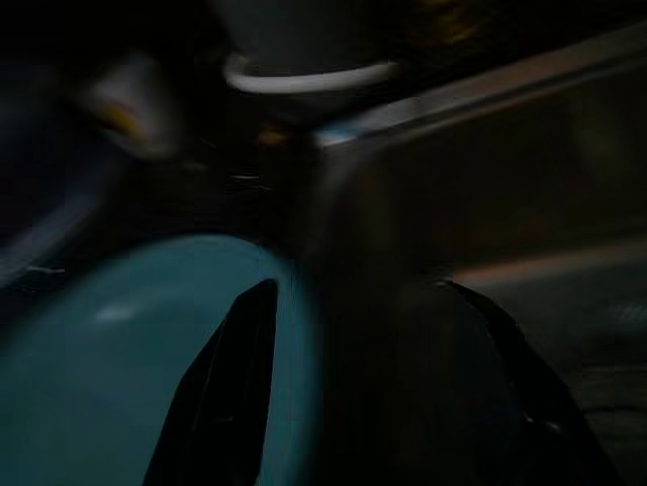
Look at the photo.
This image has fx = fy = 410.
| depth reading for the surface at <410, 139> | 13.4 in |
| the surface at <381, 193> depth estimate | 13.9 in |
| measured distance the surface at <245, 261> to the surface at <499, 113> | 9.1 in |
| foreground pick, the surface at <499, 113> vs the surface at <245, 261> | the surface at <245, 261> |
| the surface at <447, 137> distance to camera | 13.2 in |
